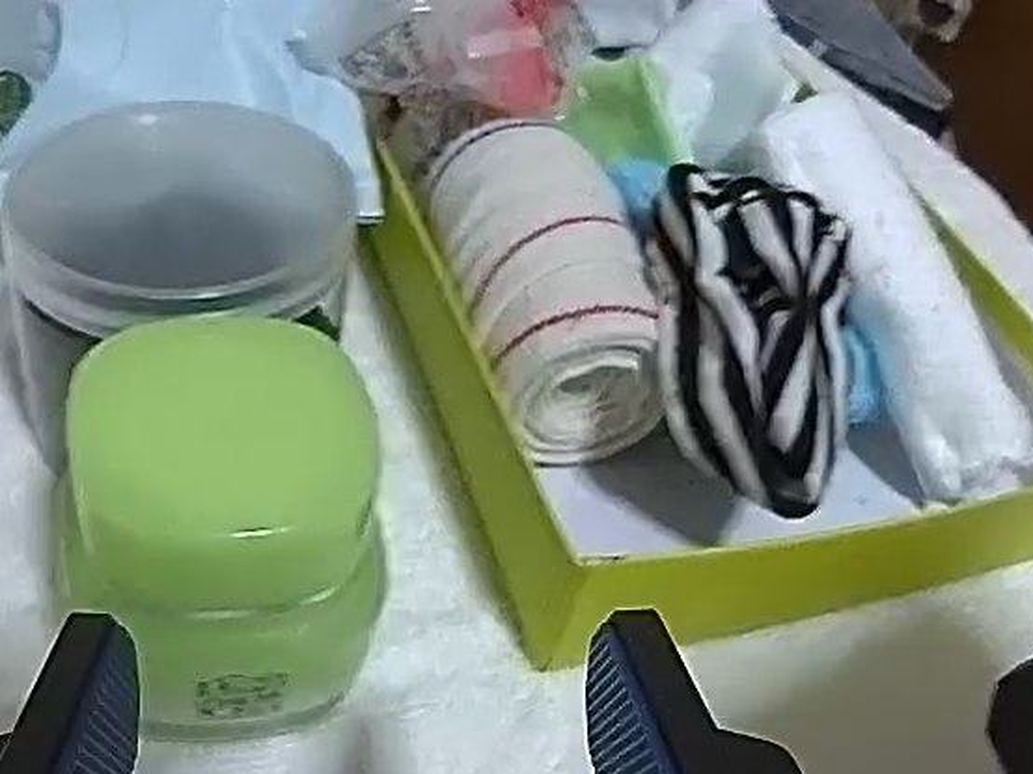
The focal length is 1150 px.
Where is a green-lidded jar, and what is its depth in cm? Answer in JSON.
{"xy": [224, 525], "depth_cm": 15.9}
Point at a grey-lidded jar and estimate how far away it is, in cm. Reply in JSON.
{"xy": [174, 228], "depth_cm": 21.0}
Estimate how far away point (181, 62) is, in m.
0.263
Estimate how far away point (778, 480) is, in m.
0.203
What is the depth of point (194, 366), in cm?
18.0
